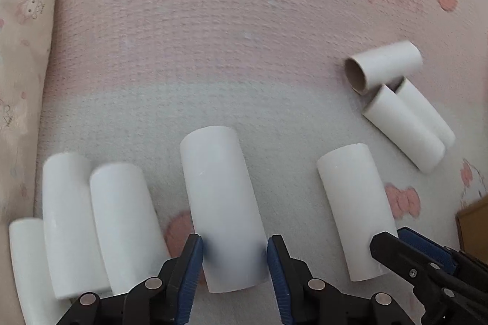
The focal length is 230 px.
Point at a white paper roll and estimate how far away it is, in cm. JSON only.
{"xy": [223, 206], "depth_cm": 12.9}
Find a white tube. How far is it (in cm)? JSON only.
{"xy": [363, 221], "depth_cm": 15.0}
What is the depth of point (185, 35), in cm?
19.6
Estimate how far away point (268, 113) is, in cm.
20.8
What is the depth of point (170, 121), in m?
0.20
